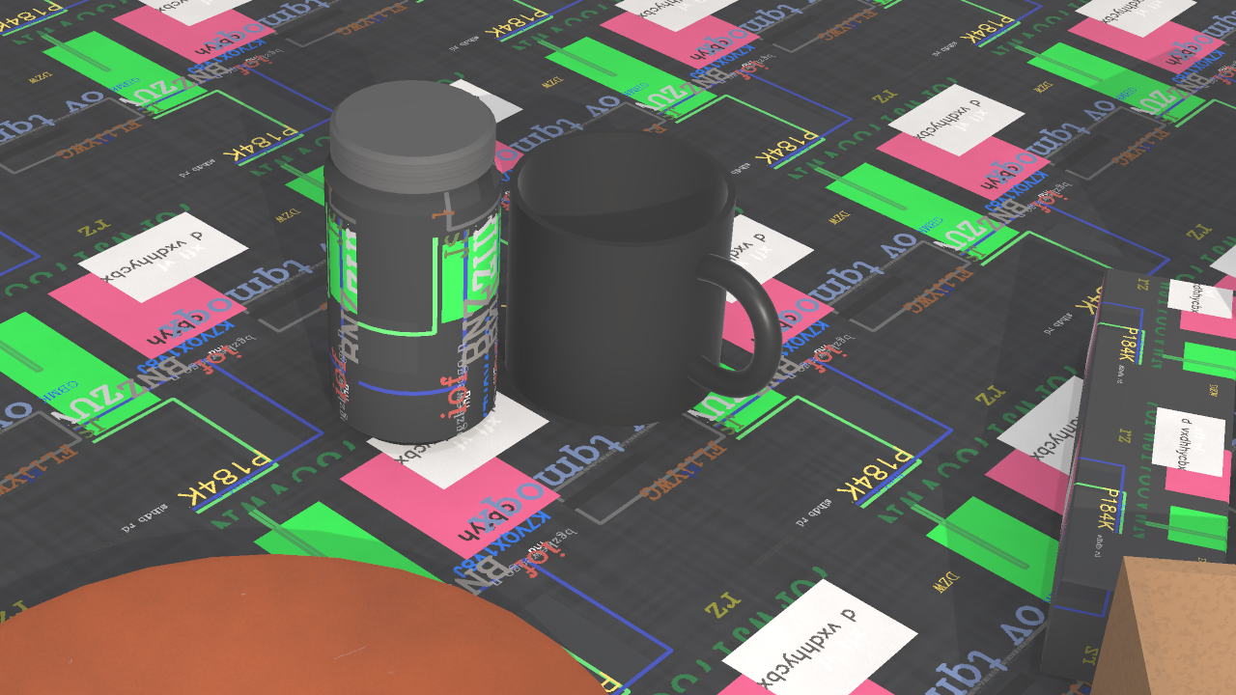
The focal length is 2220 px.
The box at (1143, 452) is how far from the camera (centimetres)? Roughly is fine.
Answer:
75
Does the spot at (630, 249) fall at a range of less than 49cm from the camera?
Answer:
No
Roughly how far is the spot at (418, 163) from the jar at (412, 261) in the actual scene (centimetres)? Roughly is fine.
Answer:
4
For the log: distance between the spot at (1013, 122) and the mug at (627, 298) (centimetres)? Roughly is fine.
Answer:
31
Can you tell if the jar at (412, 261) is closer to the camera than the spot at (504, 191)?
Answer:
Yes
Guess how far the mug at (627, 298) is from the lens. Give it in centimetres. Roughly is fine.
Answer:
78
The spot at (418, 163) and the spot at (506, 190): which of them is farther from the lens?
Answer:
spot at (506, 190)
